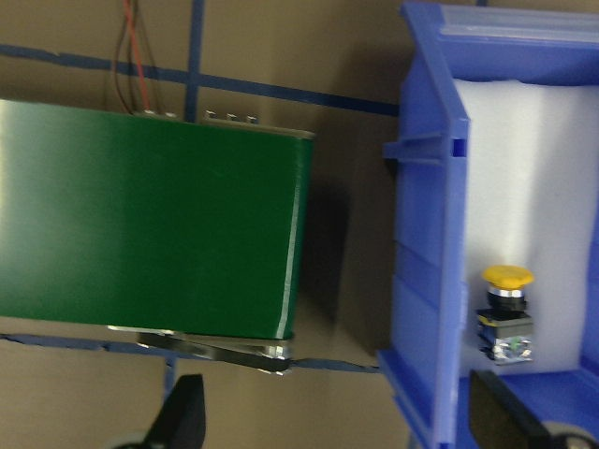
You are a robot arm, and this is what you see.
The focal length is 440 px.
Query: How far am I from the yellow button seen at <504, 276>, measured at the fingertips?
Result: 260 millimeters
